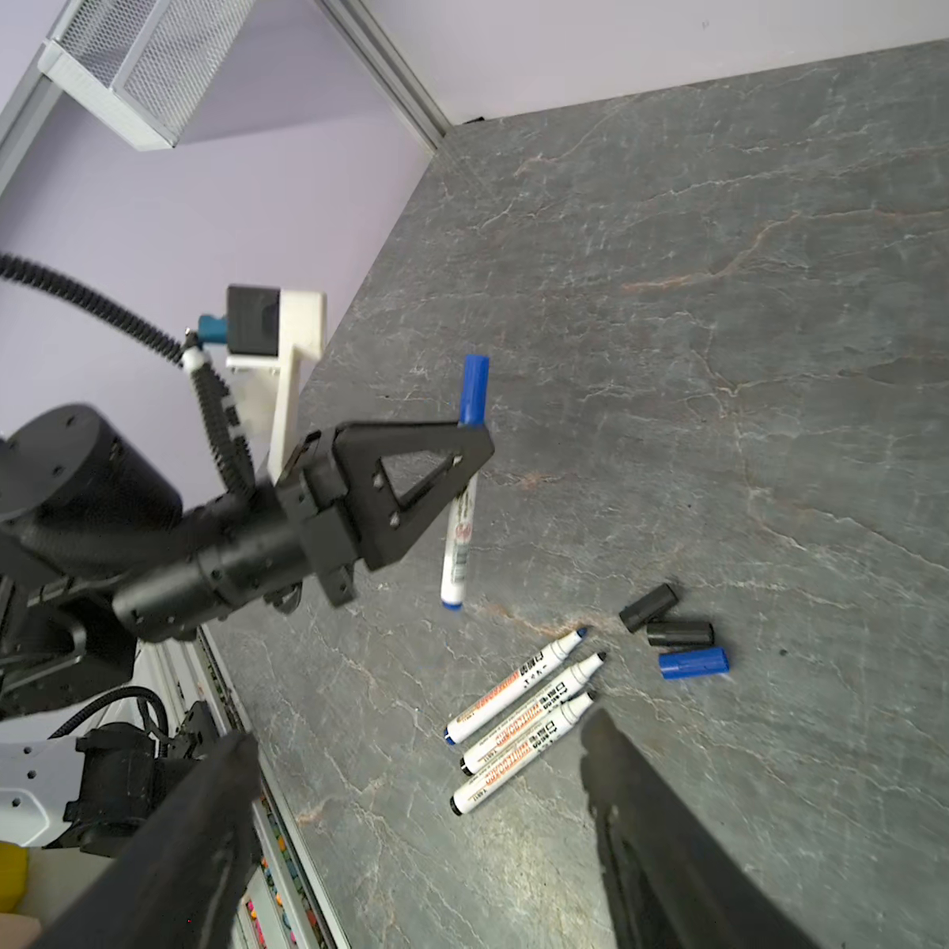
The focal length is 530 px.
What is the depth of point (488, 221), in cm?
59.9
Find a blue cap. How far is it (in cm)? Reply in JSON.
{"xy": [694, 663], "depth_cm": 29.6}
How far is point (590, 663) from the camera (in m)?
0.334
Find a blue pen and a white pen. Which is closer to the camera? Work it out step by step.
Blue pen: pixel (473, 393), depth ≈ 27.8 cm
White pen: pixel (542, 736), depth ≈ 33.6 cm
Depths: 27.8 < 33.6
Closer: blue pen
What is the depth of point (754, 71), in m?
0.439
